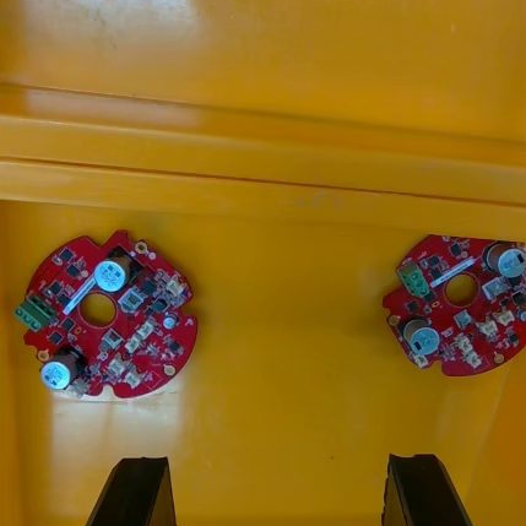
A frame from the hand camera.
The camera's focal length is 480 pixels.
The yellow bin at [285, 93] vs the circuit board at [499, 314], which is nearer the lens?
the yellow bin
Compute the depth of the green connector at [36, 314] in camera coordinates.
24 centimetres
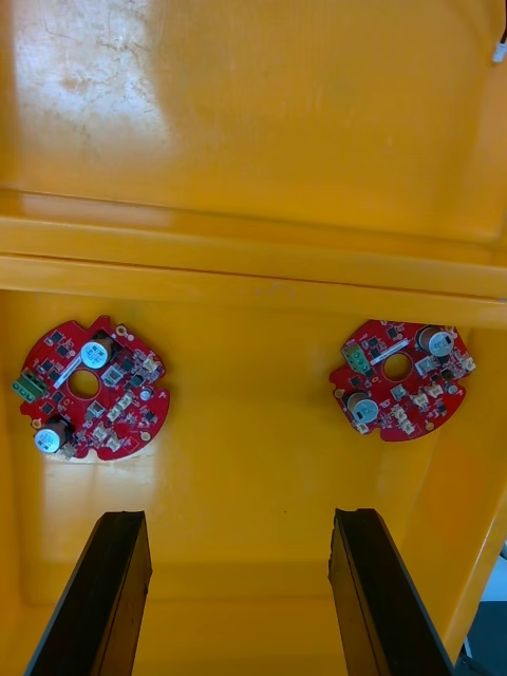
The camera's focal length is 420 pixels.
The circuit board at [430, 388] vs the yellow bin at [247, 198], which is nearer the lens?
the yellow bin
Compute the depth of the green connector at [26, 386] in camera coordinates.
24 centimetres
